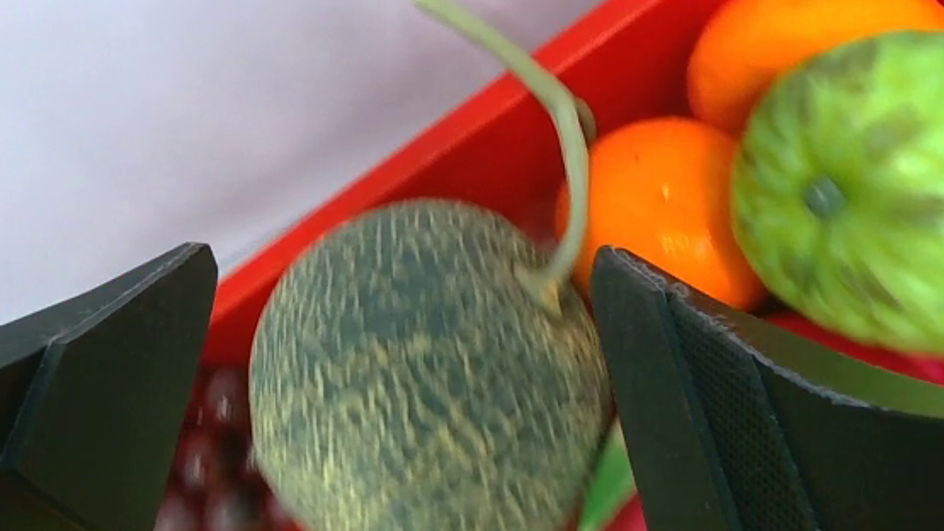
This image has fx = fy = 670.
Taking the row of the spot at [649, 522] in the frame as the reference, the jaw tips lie above it.
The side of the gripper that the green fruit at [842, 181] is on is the right.
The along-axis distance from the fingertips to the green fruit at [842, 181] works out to 1.6 cm.
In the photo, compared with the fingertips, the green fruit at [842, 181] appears higher.
